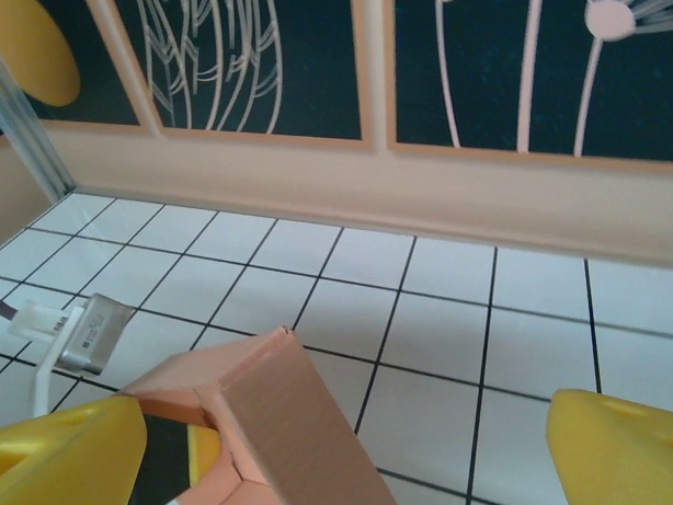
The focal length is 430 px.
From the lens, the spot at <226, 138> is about 61.1 centimetres away.
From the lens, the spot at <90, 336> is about 23.7 centimetres away.
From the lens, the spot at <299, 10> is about 46.4 centimetres away.
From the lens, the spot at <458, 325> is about 45.4 centimetres away.
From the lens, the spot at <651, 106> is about 41.3 centimetres away.
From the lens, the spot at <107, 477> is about 8.1 centimetres away.
